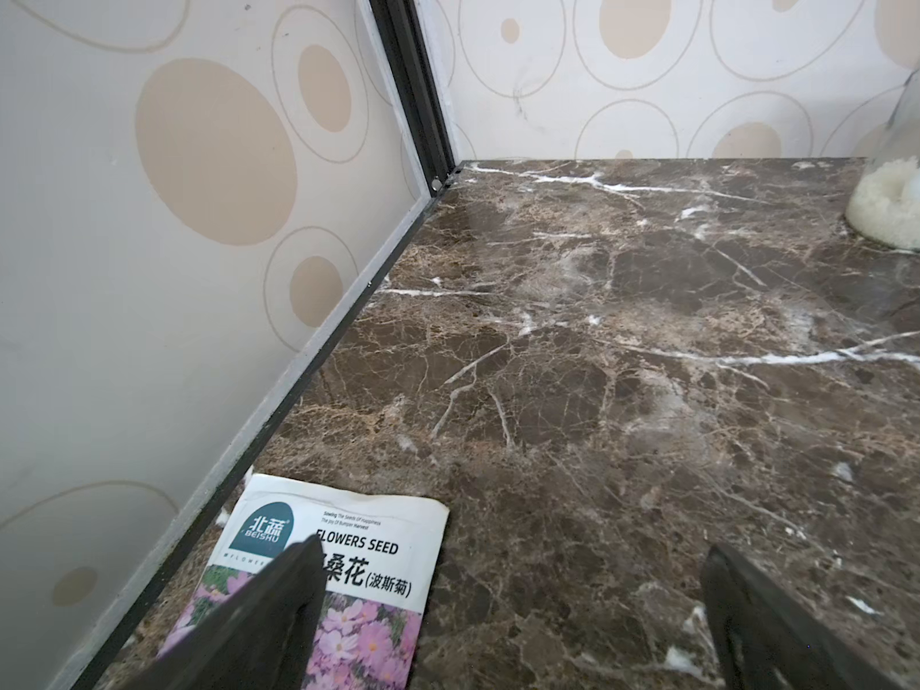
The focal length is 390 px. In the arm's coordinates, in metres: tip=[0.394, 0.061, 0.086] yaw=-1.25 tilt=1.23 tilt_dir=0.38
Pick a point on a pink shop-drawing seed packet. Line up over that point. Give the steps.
Pink shop-drawing seed packet: at (378, 533)
Spot straight below the gripper: (539, 625)
Gap right in the picture ≈ -0.071 m
Gap up in the picture ≈ 0.033 m
Picture right, in the arm's axes = (cos(yaw), sin(yaw)) = (cos(-1.25), sin(-1.25)) = (0.315, -0.949)
Picture up, in the arm's axes = (-sin(yaw), cos(yaw)) = (0.949, 0.315)
Move = gap right * picture right + gap up * picture up = -0.071 * (0.315, -0.949) + 0.033 * (0.949, 0.315) = (0.009, 0.078) m
Goal = tip + move = (0.394, 0.061) + (0.009, 0.078) = (0.403, 0.139) m
Length of the move = sqrt(0.009^2 + 0.078^2) = 0.079 m
Lined up already (within 0.02 m)? 0.079 >= 0.02, so no
